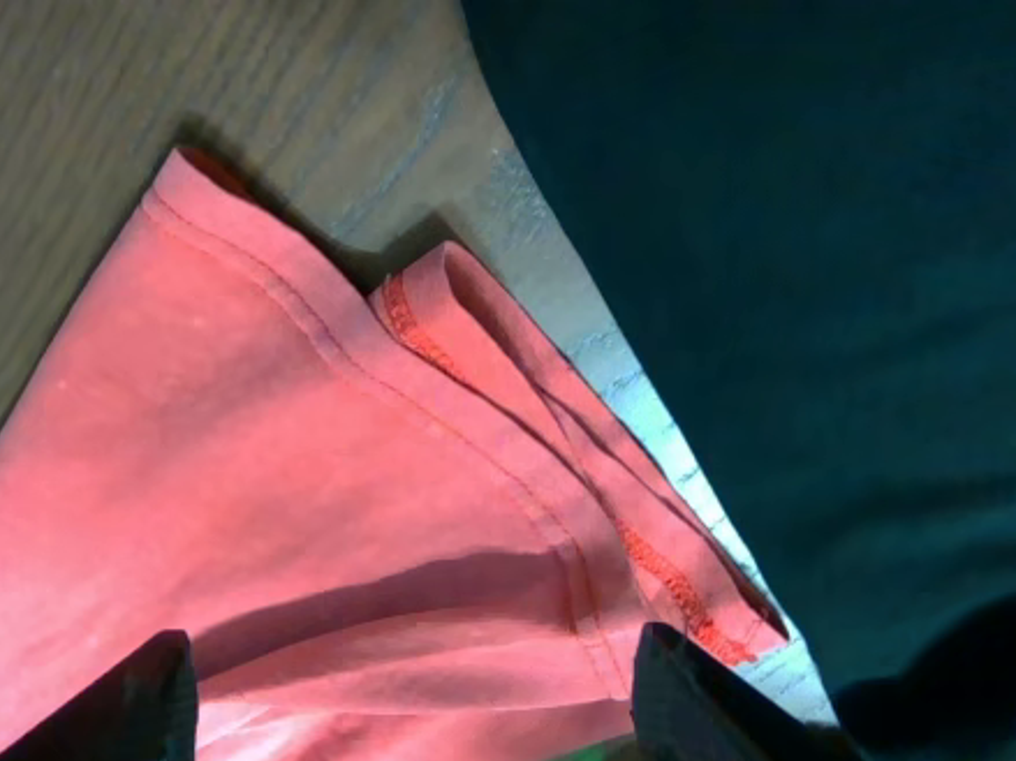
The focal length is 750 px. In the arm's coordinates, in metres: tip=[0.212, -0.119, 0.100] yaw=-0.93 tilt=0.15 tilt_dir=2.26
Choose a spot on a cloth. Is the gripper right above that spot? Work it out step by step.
Cloth: at (315, 475)
Spot straight below the gripper: (475, 372)
Gap right in the picture: about -0.045 m
Gap up in the picture: about -0.037 m
Picture right, in the arm's axes = (cos(yaw), sin(yaw)) = (cos(-0.93), sin(-0.93)) = (0.598, -0.802)
Picture up, in the arm's axes = (-sin(yaw), cos(yaw)) = (0.802, 0.598)
Move = gap right * picture right + gap up * picture up = -0.045 * (0.598, -0.802) + (-0.037) * (0.802, 0.598) = (-0.057, 0.014) m
Goal = tip + move = (0.212, -0.119) + (-0.057, 0.014) = (0.155, -0.105) m
Length of the move = sqrt((-0.057)^2 + 0.014^2) = 0.059 m
Lined up (within 0.02 m)? 0.059 >= 0.02, so no
